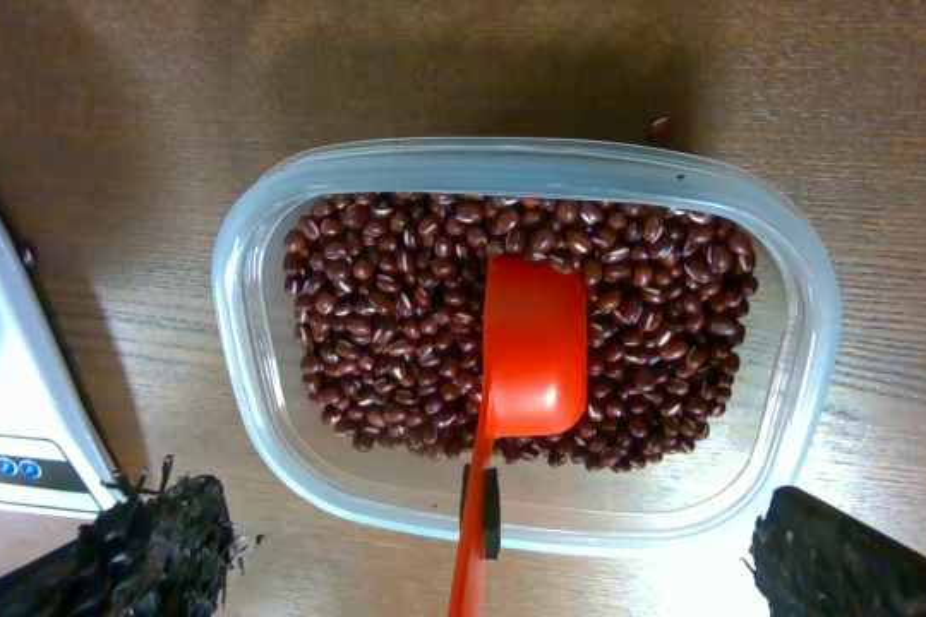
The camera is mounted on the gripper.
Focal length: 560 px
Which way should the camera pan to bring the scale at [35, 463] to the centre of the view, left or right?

left

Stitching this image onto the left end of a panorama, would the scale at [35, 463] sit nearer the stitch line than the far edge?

no

